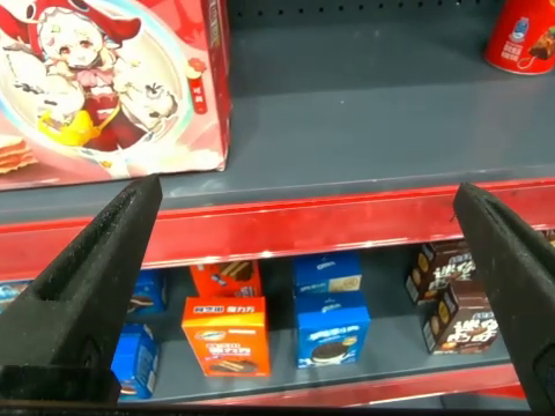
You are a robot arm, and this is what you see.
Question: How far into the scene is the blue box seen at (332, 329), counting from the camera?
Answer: 50 centimeters

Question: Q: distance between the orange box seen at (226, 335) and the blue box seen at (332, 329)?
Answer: 14 centimeters

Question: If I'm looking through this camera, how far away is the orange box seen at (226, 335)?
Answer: 48 centimeters

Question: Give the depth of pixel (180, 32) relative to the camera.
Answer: 21 centimeters

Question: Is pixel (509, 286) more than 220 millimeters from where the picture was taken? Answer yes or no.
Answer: no

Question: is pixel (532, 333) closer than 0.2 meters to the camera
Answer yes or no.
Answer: yes

